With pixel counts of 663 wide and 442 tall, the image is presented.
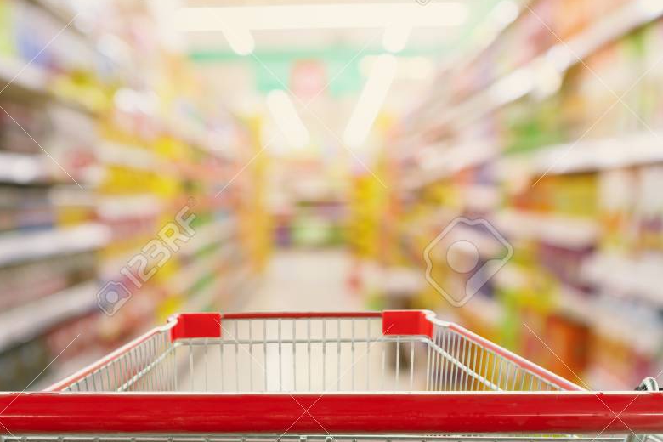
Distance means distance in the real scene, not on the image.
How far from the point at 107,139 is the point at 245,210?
269 inches

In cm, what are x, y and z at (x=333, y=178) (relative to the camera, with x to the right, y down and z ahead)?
(4, -111, 1686)

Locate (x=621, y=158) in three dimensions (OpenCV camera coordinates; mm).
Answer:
(1052, -226, 2415)

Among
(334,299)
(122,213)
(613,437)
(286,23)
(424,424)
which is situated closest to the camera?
(424,424)

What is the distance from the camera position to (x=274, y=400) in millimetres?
599

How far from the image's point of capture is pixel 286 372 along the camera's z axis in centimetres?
408

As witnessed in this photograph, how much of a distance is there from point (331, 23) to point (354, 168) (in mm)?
4942

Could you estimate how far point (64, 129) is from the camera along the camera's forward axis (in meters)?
3.29

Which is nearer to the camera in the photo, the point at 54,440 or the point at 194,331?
the point at 54,440

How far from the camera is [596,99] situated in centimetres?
274

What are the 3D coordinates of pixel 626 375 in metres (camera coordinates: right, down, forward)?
(1.09, 0.57, 2.44)

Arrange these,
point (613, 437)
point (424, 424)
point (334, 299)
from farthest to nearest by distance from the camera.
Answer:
1. point (334, 299)
2. point (613, 437)
3. point (424, 424)

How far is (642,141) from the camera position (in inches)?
90.0

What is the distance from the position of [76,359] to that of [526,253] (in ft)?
8.32

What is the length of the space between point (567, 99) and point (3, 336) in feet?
8.75

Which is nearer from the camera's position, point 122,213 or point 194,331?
point 194,331

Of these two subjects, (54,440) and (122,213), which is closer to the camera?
(54,440)

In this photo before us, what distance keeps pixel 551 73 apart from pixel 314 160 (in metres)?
13.9

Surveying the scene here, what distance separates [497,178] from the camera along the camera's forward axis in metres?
4.40

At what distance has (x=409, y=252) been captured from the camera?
7732 millimetres

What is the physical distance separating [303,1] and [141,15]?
4.17m

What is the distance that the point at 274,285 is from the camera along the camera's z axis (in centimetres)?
1089

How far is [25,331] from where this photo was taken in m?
2.71
